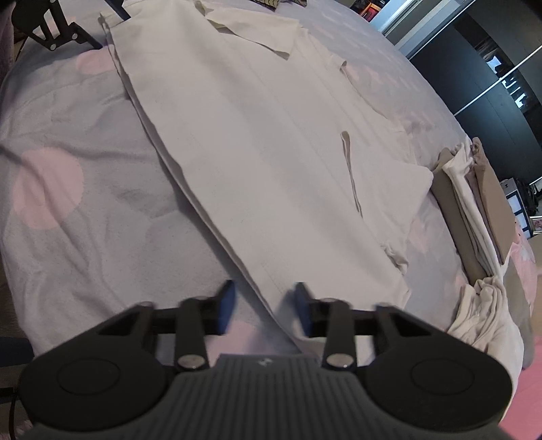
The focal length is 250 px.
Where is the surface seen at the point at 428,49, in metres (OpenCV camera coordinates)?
(1.518, -1.676, 1.562)

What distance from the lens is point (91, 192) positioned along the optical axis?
0.143m

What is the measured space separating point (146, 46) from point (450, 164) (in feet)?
1.572

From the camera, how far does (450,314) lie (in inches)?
11.25

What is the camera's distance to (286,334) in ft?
0.541

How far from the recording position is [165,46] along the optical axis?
20.9 cm

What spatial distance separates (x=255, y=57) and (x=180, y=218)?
254 mm

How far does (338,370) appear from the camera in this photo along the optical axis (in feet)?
0.179

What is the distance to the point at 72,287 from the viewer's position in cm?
11.8

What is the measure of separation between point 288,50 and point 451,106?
229.5cm

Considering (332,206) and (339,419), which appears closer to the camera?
(339,419)

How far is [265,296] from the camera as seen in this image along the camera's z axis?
0.528ft

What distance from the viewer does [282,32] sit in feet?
1.113

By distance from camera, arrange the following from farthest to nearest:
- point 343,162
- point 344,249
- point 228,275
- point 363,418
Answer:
point 343,162 → point 344,249 → point 228,275 → point 363,418

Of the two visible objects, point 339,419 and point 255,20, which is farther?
point 255,20

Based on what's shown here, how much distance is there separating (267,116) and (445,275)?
337 millimetres

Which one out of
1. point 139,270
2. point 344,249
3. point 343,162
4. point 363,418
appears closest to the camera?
point 363,418

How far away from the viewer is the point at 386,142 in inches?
14.29

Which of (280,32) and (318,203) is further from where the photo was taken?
(280,32)

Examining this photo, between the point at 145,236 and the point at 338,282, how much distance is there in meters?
0.136

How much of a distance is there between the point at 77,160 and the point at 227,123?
127 millimetres

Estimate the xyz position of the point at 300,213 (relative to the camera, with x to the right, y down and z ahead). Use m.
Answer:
(0.026, -0.012, 0.195)

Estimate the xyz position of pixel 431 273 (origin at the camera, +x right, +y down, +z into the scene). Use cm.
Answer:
(22.5, 6.2, 29.0)
